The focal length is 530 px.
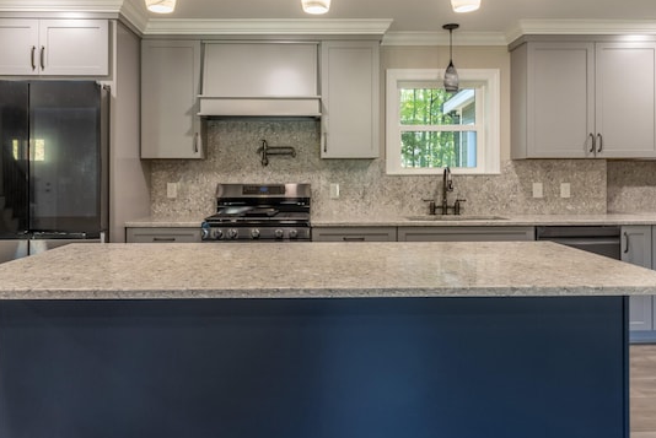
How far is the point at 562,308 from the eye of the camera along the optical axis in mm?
1568

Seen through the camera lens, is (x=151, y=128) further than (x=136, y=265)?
Yes

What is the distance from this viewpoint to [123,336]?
5.18 ft

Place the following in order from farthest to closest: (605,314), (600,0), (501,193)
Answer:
(501,193) → (600,0) → (605,314)

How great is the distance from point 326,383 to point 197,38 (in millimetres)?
3149

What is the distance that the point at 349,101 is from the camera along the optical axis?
3.93m

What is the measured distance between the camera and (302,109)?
386 centimetres

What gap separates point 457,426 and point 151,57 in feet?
11.3

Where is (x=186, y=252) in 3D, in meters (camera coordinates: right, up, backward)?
(-0.54, -0.13, -2.05)

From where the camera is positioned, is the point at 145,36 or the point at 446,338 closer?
the point at 446,338

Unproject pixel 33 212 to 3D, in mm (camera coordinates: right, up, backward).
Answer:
(-1818, 38, -3354)

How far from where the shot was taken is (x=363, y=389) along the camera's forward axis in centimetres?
158

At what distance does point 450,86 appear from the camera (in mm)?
4022

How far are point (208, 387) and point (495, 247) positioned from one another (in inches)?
50.3

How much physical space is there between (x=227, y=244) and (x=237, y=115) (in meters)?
1.83

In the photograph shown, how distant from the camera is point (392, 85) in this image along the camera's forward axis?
4.27m

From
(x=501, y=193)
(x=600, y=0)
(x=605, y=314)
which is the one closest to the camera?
(x=605, y=314)

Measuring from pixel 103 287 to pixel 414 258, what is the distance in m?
1.01

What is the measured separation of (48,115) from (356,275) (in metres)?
2.68

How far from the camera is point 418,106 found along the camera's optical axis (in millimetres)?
4389

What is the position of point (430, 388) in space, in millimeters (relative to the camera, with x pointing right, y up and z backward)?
(308, -508, -1577)

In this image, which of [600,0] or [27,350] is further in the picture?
[600,0]

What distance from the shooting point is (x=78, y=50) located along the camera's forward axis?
3502 millimetres
